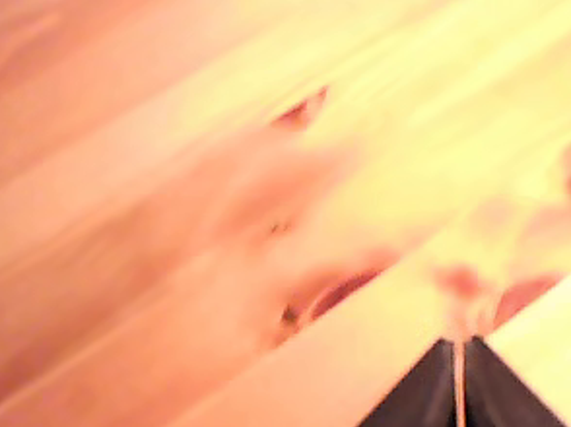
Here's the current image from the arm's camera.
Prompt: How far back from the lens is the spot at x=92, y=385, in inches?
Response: 14.3 inches

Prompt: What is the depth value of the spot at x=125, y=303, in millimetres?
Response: 377 millimetres

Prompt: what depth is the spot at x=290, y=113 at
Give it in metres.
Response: 0.404 metres

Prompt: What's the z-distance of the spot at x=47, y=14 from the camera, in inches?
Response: 18.5 inches

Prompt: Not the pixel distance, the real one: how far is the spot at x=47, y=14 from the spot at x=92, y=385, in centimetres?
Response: 20.4 centimetres

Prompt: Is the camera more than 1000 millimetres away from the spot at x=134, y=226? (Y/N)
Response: N

